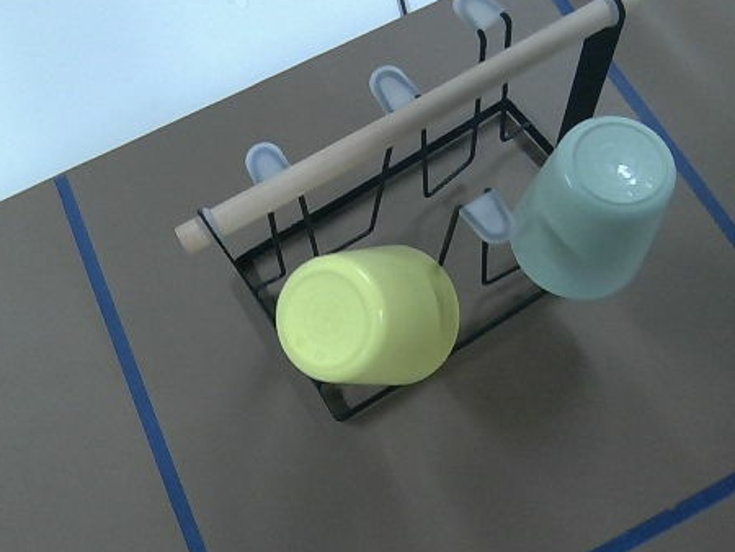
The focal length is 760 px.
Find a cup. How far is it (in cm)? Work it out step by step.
Position in the image: (363, 316)
Endpoints: (276, 315), (458, 315)
Apparent size = 458 - 276 = 182 px
Physical size: about 9.0 cm
Depth = focal length * physical size / apparent size = 760 * 9.0 / 182 = 37.6 cm
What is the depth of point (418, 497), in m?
0.469
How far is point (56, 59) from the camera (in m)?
0.728
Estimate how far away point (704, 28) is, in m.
0.566
